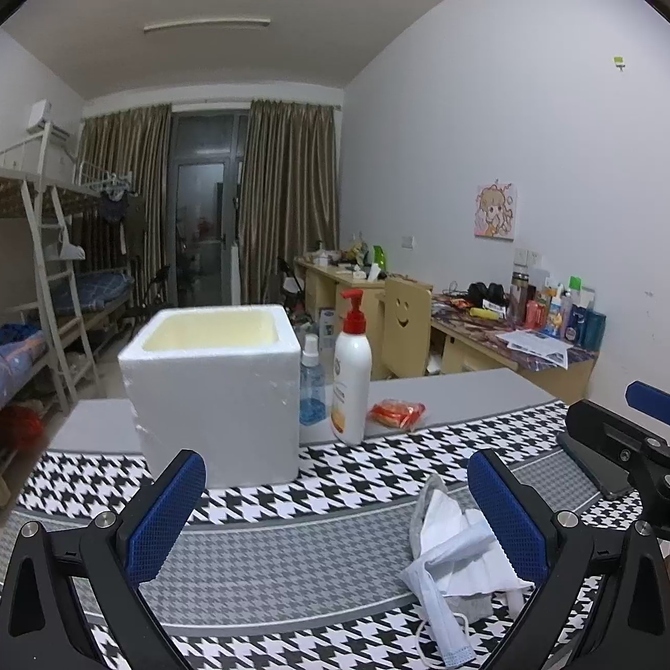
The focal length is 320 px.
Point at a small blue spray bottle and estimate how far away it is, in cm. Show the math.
Pixel: (312, 381)
Edges: (312, 425), (314, 333)
Span in the image = √((314 - 312)² + (425 - 333)²) = 92 px
True span ≈ 13.5 cm
Distance from the camera = focal length × true span / span in the image = 320 × 13.5 / 92 = 47.0 cm
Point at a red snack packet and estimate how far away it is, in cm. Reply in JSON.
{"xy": [397, 412], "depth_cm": 45.9}
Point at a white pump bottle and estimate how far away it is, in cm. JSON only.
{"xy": [351, 371], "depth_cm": 37.8}
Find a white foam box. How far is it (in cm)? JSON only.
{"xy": [214, 391], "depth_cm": 27.4}
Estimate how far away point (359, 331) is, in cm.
37.8
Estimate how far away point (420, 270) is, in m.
2.16
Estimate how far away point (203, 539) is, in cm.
25.1
